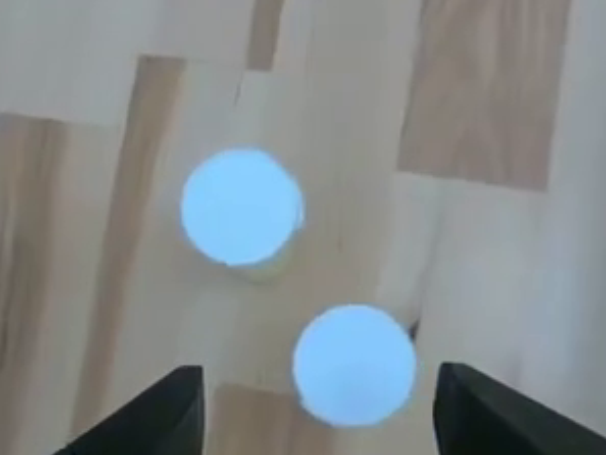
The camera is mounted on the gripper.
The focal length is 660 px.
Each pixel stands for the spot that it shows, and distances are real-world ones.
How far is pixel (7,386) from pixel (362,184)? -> 12.8cm
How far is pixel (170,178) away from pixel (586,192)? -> 12.8cm
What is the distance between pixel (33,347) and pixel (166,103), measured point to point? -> 8.9cm
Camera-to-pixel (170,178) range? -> 21.1cm
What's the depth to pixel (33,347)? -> 20.2cm
